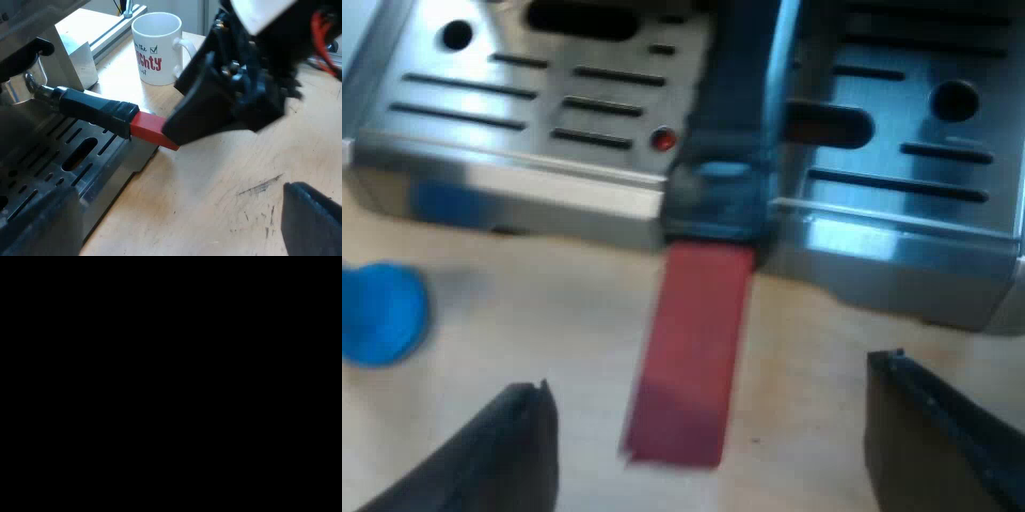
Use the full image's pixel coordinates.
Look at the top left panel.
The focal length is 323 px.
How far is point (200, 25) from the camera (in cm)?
129.8
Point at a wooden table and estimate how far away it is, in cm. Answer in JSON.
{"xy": [214, 192], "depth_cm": 40.7}
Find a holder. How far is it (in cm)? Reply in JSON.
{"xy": [80, 102], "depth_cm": 29.2}
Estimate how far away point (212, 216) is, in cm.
38.4
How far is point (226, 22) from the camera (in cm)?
21.3
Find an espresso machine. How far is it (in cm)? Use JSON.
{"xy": [58, 164], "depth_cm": 37.4}
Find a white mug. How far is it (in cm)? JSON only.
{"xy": [158, 48], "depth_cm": 50.8}
